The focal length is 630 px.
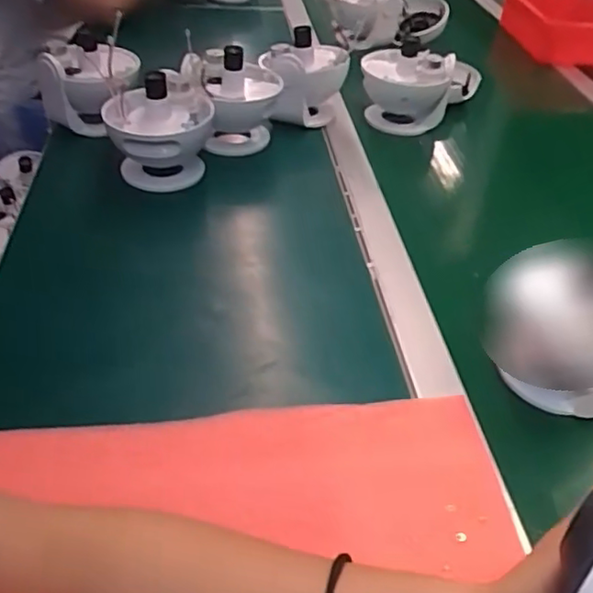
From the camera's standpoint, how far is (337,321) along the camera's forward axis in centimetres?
66.4

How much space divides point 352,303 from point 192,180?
0.234 m

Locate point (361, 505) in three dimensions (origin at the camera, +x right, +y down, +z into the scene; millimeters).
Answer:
(42, 136, 410)

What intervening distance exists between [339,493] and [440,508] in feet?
0.214

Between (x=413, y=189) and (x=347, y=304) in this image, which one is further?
(x=413, y=189)

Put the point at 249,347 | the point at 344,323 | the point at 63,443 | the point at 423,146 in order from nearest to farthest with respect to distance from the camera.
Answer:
the point at 63,443, the point at 249,347, the point at 344,323, the point at 423,146

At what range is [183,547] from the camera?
1.022 feet

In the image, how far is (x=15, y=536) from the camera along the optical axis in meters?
0.302

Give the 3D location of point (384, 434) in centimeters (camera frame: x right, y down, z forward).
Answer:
(6.2, 9.8, 44.7)

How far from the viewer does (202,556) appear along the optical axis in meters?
0.309

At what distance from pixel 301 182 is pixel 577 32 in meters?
0.698

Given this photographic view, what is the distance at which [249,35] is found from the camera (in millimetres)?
1186

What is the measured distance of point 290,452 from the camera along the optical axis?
0.431 meters

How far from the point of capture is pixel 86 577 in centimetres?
30.2

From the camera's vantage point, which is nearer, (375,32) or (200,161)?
(200,161)

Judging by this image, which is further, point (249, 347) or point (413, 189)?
point (413, 189)

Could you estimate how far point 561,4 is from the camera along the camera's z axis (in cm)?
125.8

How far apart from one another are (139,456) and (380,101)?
0.625 metres

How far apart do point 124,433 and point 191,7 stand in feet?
3.385

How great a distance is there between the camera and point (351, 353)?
65.2 centimetres

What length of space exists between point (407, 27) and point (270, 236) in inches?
27.54

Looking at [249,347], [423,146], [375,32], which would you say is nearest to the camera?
[249,347]

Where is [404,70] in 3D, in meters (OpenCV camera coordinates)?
(0.145, -0.304, 0.848)
